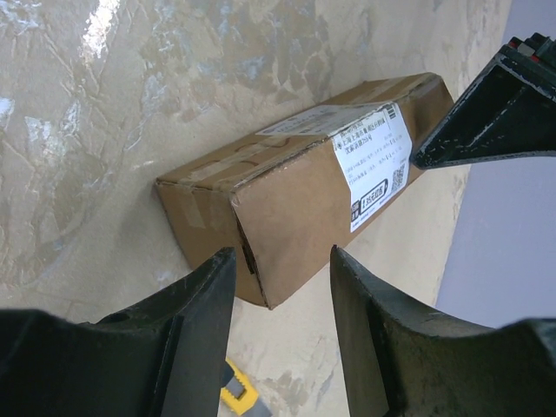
How far does the spot at 228,258 lie from the point of view of this shot? Roughly is fine. about 132 mm
camera to the spot at 87,222 distance pls
Roughly is fine. about 179 mm
What is the Euclidean distance between the spot at 380,201 and the spot at 228,258? Roughly is fine. about 135 mm
Depth-wise, how much farther is the spot at 389,20 than the spot at 380,201? Roughly is fine. about 110 mm
